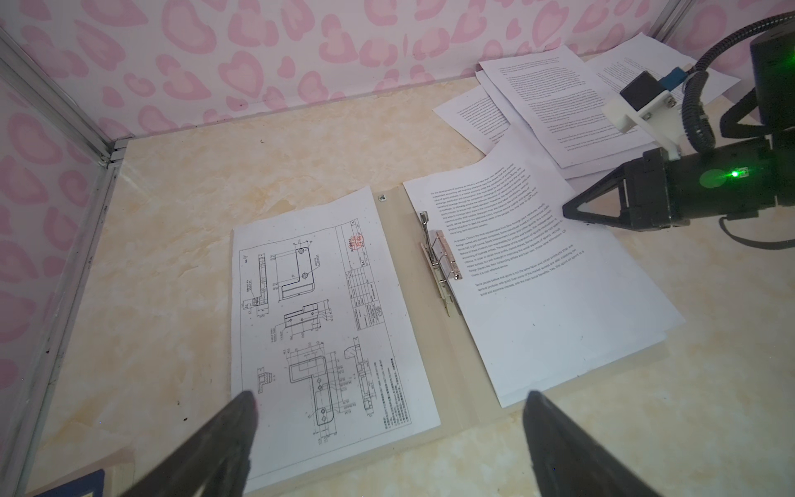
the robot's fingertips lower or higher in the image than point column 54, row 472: Higher.
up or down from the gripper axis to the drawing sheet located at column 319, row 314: Down.
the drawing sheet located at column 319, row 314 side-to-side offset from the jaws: 8cm to the left.
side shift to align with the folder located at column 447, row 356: 7cm to the right.
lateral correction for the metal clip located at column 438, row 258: Right.
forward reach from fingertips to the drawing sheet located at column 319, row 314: 21cm.
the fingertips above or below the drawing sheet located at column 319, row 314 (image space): Below.
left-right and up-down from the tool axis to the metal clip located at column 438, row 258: 7cm to the right and 9cm down.
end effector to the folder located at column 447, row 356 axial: 17cm.
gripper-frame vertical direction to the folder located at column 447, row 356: Down.
